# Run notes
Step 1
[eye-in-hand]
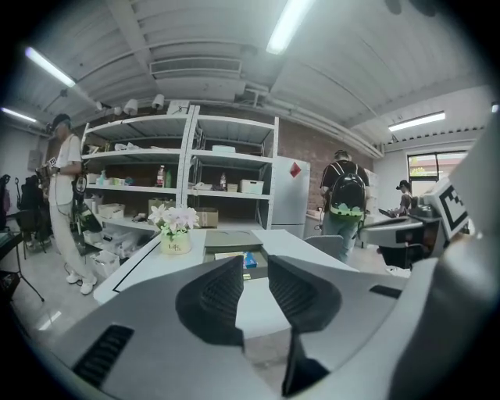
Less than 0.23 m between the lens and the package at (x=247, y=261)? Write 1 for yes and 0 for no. 0
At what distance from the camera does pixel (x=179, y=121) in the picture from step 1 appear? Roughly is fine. 1.1 m.
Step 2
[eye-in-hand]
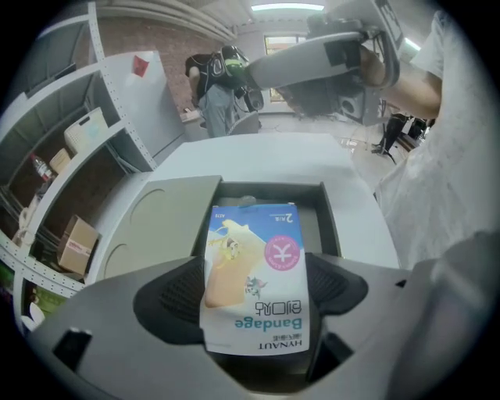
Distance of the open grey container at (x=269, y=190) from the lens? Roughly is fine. 0.2 m.
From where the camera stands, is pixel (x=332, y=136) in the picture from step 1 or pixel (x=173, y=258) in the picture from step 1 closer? Pixel (x=173, y=258) in the picture from step 1.
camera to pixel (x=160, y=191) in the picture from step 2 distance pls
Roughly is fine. 0.2 m.
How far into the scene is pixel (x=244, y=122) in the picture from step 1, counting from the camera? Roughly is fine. 1.2 m.
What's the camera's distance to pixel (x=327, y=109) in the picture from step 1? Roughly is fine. 1.8 m.
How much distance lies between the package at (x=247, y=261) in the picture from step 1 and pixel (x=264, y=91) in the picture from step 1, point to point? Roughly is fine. 2.1 m.
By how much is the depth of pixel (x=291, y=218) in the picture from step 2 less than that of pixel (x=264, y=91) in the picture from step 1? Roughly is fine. 1.3 m.
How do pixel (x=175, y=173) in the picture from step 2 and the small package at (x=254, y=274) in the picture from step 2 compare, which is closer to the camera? The small package at (x=254, y=274) in the picture from step 2.
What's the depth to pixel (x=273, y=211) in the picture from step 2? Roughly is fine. 0.1 m.
